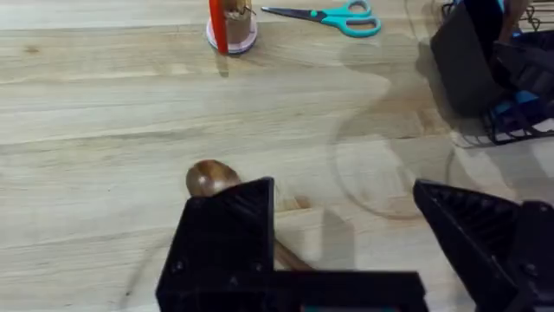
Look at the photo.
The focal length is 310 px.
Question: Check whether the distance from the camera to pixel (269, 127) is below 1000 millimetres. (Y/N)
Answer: Y

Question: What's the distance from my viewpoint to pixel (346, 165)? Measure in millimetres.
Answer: 481 millimetres

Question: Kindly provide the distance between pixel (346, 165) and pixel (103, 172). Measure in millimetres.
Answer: 349 millimetres

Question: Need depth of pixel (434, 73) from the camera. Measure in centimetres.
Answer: 55.1 centimetres

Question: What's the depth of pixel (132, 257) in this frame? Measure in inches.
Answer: 16.0 inches

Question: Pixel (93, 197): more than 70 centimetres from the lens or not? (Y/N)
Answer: N

